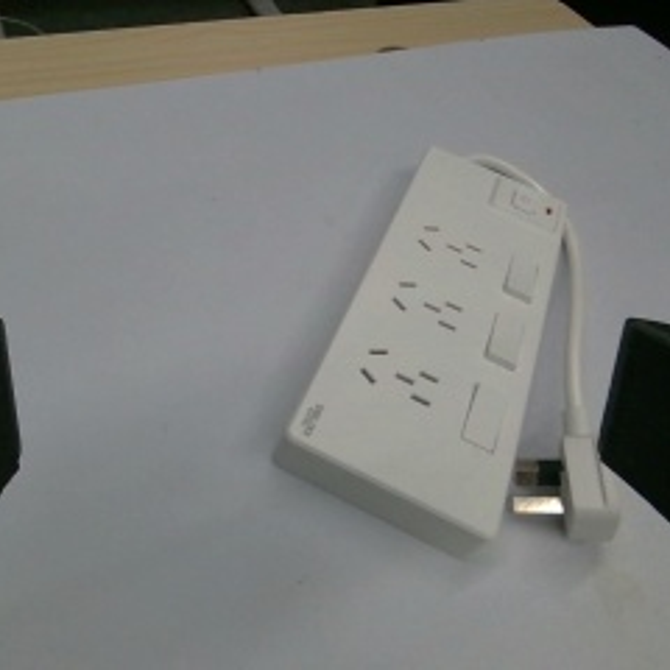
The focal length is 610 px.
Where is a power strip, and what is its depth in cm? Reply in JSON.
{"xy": [406, 425], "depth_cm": 23.8}
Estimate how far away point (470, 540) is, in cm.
22.2
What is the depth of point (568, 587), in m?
0.236
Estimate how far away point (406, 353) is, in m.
0.258
